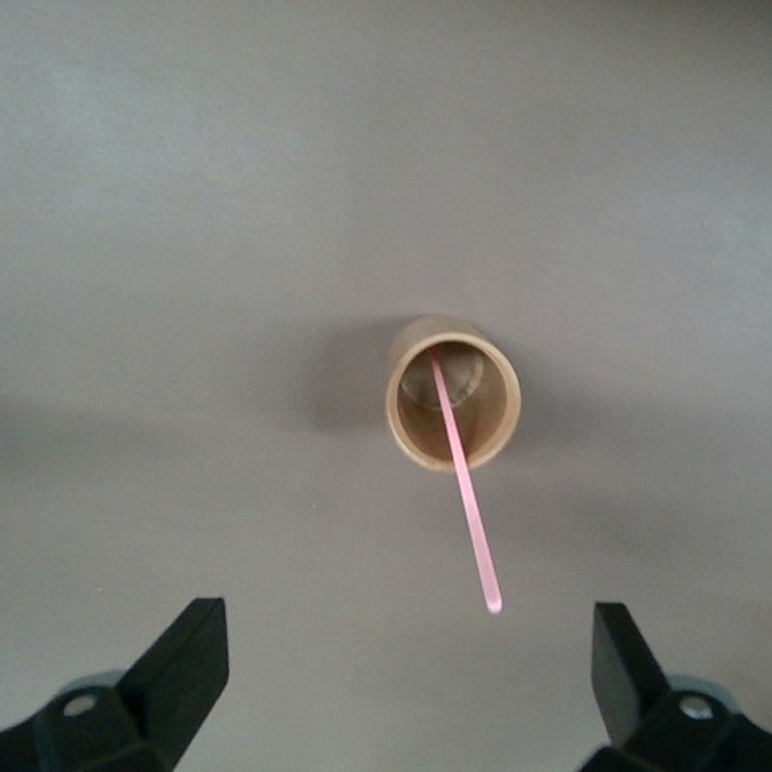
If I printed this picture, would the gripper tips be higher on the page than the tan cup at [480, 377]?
no
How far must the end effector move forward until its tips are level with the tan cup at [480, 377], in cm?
31.6
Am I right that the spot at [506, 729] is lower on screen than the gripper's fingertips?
yes
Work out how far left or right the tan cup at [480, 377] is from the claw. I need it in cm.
right: 3.1
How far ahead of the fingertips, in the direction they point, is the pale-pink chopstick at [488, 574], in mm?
143
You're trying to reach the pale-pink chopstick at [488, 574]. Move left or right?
right
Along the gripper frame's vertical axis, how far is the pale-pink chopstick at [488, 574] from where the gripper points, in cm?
down: 5.1
